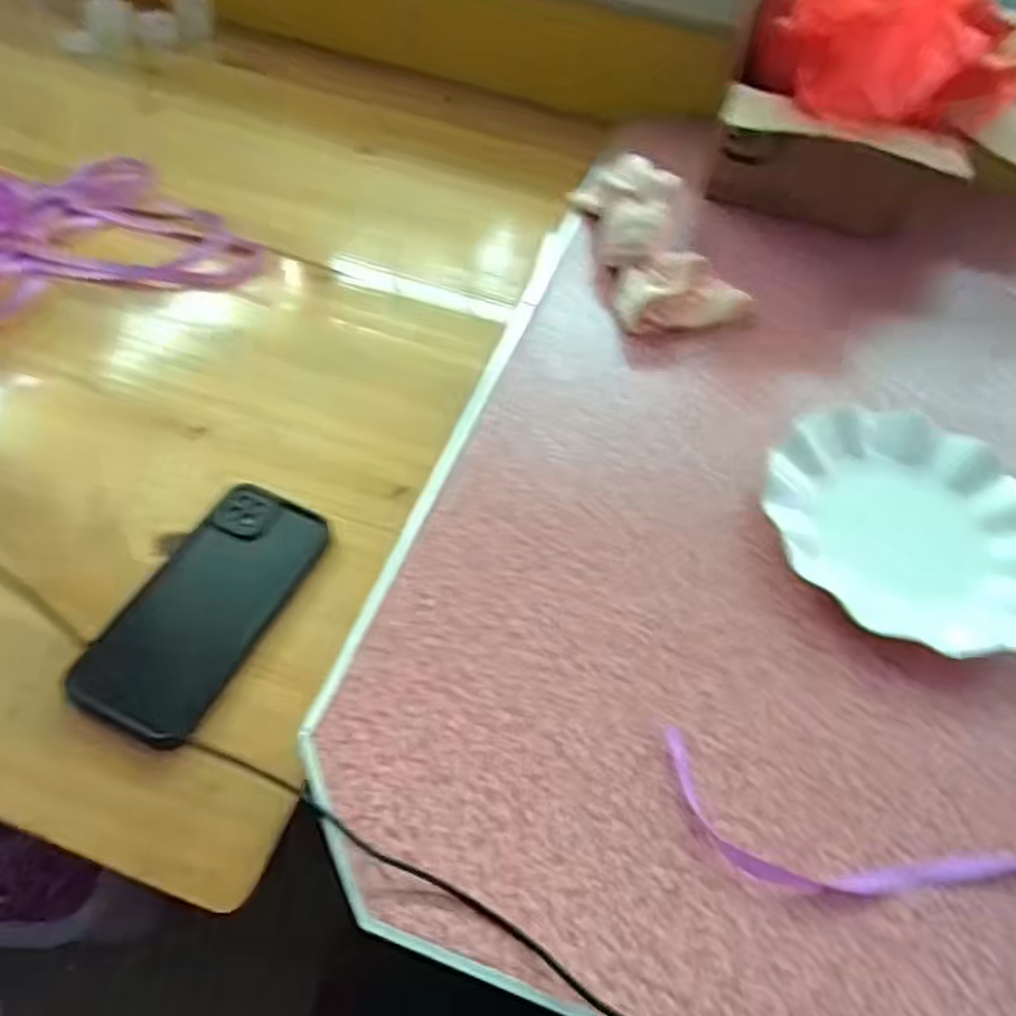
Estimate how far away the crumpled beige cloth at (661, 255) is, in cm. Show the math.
Edge pixels: (599, 164), (697, 331)
Actual size across the line of sight ≈ 16.5 cm
Apparent size = √((697 - 599)² + (331 - 164)²) = 194 px
Focal length ≈ 730 px
Distance = focal length × actual size / apparent size = 730 × 16.5 / 194 = 62.1 cm
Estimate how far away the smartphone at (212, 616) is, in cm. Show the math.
Edge pixels: (279, 496), (111, 726)
Actual size across the line of sight ≈ 17.2 cm
Apparent size = √((279 - 111)² + (726 - 496)²) = 285 px
Distance = focal length × actual size / apparent size = 730 × 17.2 / 285 = 44.1 cm
